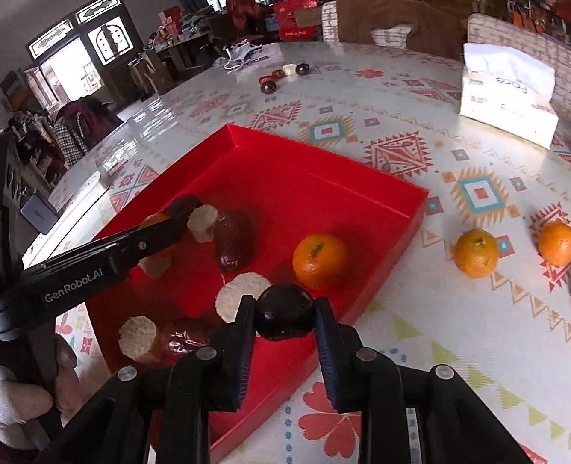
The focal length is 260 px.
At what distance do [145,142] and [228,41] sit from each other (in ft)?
10.679

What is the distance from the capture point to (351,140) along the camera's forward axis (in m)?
0.266

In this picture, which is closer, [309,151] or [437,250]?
[437,250]

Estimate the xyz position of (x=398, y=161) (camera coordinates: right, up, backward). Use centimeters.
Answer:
(11.0, 6.8, -23.2)

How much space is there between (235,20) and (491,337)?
12.302 feet

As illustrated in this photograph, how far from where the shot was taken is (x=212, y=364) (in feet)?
0.237

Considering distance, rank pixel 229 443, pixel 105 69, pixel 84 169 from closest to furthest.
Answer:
1. pixel 229 443
2. pixel 84 169
3. pixel 105 69

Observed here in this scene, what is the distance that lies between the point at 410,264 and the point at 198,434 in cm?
16.4

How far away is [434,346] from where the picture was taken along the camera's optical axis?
12.9cm

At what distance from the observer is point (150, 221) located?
0.187 metres

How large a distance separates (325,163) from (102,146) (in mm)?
599

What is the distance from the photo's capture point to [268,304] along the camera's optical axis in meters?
0.112

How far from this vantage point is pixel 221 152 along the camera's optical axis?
0.294m

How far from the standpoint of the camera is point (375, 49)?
0.488 meters

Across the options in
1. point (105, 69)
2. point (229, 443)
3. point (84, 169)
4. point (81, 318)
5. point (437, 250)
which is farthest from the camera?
point (105, 69)

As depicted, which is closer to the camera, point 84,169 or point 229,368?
point 229,368

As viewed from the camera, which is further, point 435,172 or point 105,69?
point 105,69

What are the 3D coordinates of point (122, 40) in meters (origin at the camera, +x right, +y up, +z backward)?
(-2.907, 3.474, -3.079)

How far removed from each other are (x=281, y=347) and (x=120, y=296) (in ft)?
0.522

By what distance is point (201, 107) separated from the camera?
0.445m

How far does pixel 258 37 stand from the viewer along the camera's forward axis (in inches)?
103.54

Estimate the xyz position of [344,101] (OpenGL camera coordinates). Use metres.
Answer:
(0.084, 0.184, -0.330)

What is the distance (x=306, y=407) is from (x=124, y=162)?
465 mm
